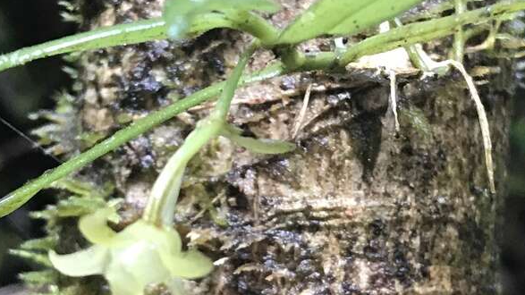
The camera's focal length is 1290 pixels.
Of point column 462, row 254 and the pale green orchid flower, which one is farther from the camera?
point column 462, row 254
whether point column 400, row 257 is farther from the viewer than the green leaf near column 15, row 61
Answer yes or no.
Yes
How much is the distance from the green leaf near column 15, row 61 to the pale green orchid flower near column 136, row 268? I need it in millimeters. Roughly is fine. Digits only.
37
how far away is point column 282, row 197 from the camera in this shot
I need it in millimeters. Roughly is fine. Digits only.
230
